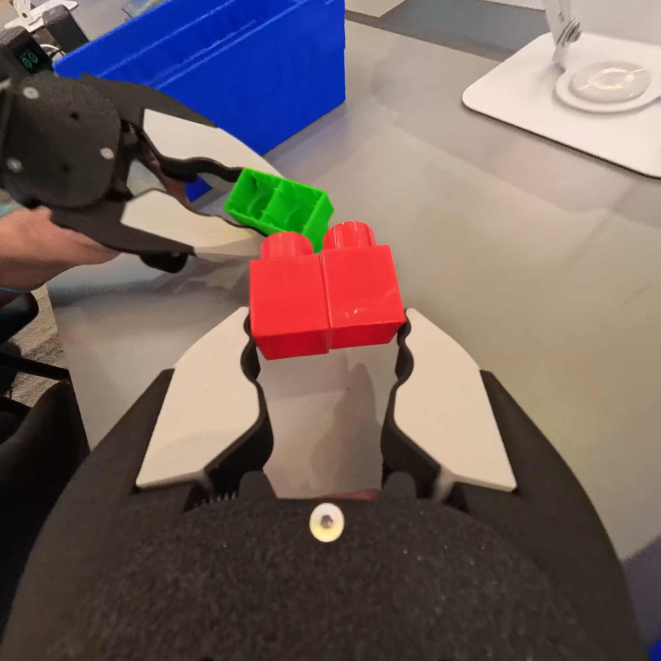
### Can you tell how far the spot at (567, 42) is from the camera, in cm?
About 29.4 centimeters

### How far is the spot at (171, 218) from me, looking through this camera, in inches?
About 6.7 inches

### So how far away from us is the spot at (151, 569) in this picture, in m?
About 0.043 meters

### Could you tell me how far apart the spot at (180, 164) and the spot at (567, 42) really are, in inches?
About 16.4 inches

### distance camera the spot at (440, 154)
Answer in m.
About 0.286 meters

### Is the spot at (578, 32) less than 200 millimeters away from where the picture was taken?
No

